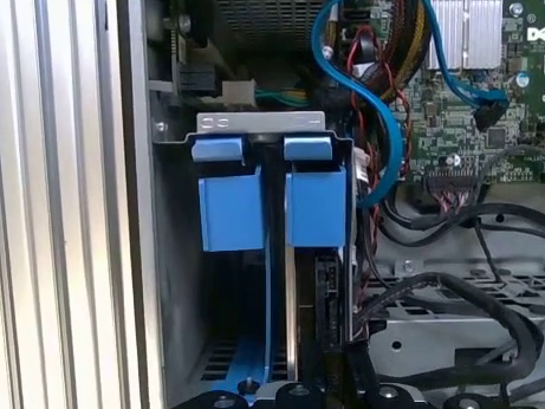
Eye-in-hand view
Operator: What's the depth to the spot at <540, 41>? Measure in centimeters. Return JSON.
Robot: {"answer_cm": 28.5}
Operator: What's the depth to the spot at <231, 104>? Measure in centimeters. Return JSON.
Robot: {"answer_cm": 21.3}
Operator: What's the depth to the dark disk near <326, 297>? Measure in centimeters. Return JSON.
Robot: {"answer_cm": 17.3}
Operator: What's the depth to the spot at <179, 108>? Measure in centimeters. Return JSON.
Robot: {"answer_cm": 17.4}
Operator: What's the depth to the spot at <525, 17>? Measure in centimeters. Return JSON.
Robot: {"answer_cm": 28.4}
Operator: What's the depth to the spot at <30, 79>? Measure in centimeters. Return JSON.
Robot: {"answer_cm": 31.3}
